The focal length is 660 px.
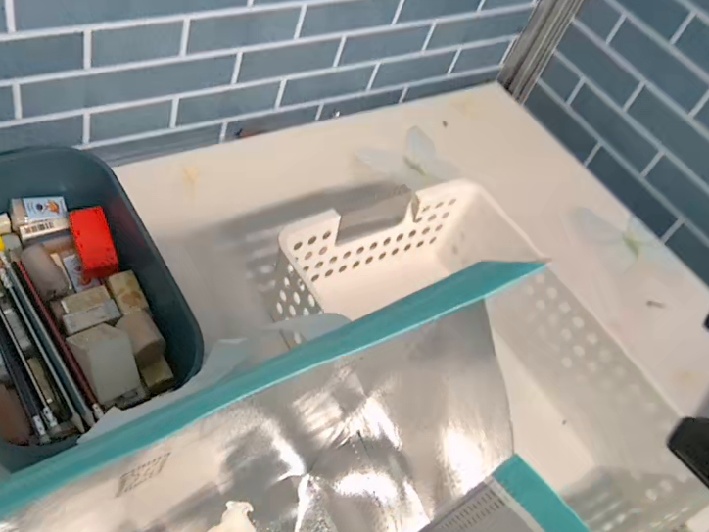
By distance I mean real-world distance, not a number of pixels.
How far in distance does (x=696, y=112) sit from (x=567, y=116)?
14.9 centimetres

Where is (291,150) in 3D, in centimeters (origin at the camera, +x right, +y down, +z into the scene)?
(-7.5, -11.5, 70.5)

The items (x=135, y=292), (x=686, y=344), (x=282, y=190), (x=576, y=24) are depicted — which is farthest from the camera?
(x=576, y=24)

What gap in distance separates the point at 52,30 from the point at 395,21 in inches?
14.94

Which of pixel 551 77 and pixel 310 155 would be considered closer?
pixel 310 155

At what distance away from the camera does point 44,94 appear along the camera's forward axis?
53.4 cm

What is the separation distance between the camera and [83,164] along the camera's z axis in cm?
52.8

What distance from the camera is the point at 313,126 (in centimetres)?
74.1

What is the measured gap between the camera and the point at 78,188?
1.771 feet

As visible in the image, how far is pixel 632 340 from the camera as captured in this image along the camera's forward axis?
695mm

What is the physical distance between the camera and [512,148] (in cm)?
82.9

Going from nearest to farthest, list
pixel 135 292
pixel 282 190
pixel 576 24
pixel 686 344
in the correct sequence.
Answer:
pixel 135 292 → pixel 282 190 → pixel 686 344 → pixel 576 24

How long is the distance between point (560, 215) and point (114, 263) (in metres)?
0.498

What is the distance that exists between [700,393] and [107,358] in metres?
0.540

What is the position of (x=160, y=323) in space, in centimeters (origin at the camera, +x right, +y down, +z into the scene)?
(-15.8, 4.4, 50.3)

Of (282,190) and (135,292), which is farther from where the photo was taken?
(282,190)

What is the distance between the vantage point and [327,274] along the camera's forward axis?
23.98 inches

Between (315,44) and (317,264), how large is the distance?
0.243 m

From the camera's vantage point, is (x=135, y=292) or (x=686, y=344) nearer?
(x=135, y=292)

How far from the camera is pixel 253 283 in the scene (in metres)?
0.582

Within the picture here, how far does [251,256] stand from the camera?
60.0 cm

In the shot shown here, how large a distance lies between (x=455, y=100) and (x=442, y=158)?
0.115 meters

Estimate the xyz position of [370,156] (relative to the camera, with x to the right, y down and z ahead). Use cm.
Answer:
(0.9, -11.2, 74.0)
